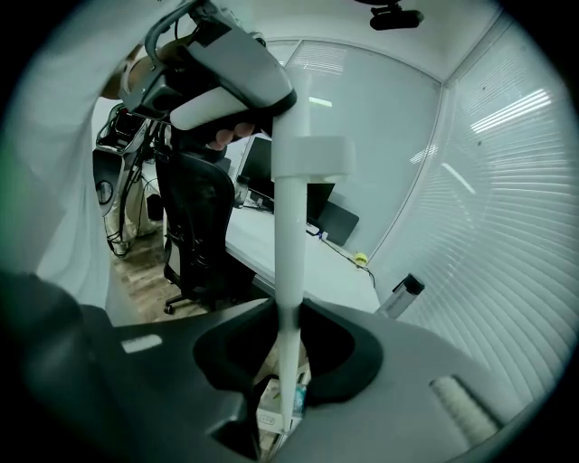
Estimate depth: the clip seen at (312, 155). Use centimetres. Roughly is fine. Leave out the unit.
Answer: 8
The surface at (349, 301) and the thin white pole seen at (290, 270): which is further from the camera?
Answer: surface at (349, 301)
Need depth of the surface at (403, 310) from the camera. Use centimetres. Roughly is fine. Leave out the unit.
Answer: 32
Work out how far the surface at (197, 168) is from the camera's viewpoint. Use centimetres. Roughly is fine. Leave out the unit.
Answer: 29
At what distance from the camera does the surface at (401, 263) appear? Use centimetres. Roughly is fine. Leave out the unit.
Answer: 56
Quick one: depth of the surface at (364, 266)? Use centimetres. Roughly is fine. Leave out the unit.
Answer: 78
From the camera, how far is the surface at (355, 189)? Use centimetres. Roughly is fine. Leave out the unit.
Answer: 84
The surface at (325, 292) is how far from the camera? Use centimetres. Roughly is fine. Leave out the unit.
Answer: 44
